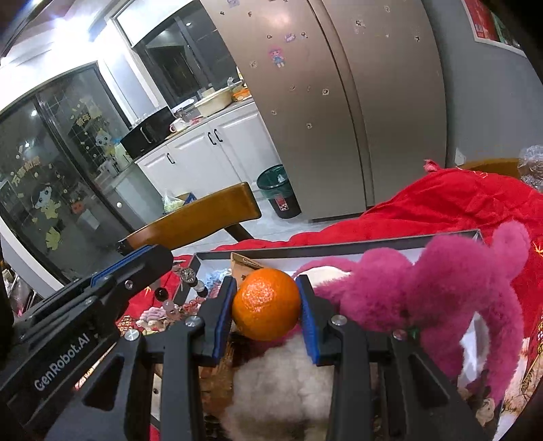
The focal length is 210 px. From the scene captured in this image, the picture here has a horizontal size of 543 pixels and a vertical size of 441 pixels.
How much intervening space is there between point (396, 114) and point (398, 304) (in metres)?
0.949

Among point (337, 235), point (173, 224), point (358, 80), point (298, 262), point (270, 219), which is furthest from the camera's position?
point (270, 219)

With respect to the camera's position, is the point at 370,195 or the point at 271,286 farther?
the point at 370,195

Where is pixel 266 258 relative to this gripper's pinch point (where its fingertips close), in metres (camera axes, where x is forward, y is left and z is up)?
(0.081, 0.001, 0.005)

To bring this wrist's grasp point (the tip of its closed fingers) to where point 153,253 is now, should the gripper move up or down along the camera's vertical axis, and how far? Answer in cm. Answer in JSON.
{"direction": "up", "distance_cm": 2.0}

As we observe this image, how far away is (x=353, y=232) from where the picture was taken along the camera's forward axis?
223mm

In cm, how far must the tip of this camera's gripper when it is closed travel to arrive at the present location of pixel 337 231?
14.1

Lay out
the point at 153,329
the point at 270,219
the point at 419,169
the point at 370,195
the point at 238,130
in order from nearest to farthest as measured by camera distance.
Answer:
the point at 153,329
the point at 419,169
the point at 370,195
the point at 238,130
the point at 270,219

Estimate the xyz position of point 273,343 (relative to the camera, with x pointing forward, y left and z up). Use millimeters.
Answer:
(96, -4, -60)

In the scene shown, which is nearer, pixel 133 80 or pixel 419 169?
pixel 419 169

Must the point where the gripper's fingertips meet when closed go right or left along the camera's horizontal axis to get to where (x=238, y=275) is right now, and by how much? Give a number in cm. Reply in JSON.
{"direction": "left", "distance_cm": 2.8}

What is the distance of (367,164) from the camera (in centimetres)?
91.2

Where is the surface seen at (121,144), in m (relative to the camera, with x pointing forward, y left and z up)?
(1.580, 1.430, 0.814)

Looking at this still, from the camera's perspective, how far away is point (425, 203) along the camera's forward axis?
0.185m

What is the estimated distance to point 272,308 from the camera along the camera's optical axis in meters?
0.089

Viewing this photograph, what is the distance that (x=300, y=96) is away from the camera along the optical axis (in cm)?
74.3

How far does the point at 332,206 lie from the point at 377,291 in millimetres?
1131

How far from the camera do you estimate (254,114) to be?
3.976ft

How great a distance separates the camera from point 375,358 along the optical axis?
60mm

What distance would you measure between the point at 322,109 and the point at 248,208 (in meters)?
0.667

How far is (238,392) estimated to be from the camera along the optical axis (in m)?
0.077

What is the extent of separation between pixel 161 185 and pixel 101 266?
0.945m

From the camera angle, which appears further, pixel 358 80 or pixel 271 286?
pixel 358 80

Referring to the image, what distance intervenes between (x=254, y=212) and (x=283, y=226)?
1.031m

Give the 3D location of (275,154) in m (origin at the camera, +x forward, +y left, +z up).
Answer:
(1.416, -0.064, 0.510)

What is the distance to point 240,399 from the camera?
2.91 inches

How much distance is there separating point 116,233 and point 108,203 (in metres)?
0.291
